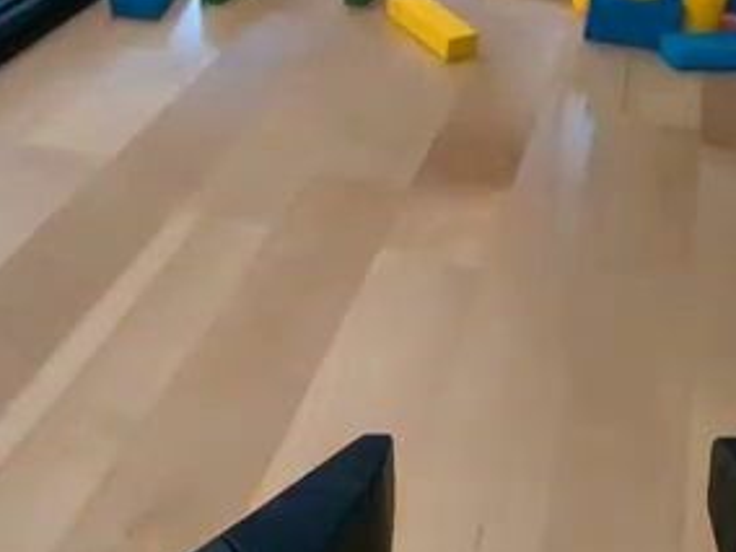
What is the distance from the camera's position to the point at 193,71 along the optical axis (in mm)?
487

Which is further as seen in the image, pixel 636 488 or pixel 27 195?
pixel 27 195

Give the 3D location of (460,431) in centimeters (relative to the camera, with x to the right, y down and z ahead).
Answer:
(3.3, 5.5, 29.3)

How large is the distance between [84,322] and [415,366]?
12.6 centimetres

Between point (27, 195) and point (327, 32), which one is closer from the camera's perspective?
point (27, 195)

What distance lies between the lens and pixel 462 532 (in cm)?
26.0

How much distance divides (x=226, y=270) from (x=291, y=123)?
0.123 metres

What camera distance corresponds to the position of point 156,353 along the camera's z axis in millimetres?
317

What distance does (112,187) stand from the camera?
1.304ft

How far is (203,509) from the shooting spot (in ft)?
0.871

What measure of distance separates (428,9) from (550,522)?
1.198 ft

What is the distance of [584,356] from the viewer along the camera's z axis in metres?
0.324

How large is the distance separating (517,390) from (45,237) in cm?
20.6

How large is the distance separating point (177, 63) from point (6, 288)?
0.198 m

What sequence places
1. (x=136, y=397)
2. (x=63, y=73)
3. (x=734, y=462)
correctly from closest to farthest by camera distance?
1. (x=734, y=462)
2. (x=136, y=397)
3. (x=63, y=73)

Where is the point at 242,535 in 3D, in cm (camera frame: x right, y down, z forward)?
(-1.1, 2.4, 7.6)

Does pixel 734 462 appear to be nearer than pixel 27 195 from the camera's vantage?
Yes

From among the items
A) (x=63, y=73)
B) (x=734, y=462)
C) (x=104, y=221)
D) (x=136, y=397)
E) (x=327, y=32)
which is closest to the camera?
(x=734, y=462)

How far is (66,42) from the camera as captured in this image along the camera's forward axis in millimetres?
502

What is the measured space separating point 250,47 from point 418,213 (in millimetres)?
183

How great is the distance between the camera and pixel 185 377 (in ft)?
1.013

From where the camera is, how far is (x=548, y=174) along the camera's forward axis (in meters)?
0.423

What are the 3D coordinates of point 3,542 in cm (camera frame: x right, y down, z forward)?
(-10.7, 8.0, 25.5)
